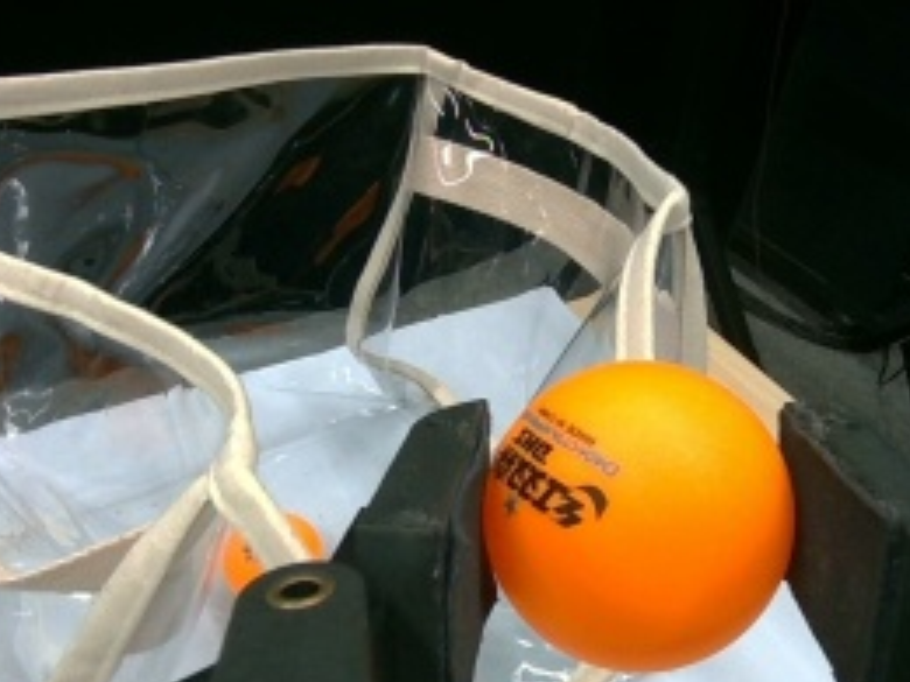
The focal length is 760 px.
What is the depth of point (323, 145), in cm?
31.2
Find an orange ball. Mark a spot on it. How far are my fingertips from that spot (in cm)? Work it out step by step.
Where the fingertips would meet: pixel (632, 477), depth ≈ 11.2 cm
Orange ball: pixel (638, 505), depth ≈ 8.5 cm
Ahead = object depth - fingertip depth = 8.5 - 11.2 = -2.7 cm
Right of the fingertips ≈ -0.1 cm
Down from the fingertips ≈ 0.1 cm
Straight-line distance = √(ahead² + right² + down²) = √((-2.7)² + (-0.1)² + 0.1²) = 2.7 cm
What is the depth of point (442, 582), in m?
0.074
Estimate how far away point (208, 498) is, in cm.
14.8
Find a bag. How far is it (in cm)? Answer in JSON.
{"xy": [190, 264], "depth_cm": 30.3}
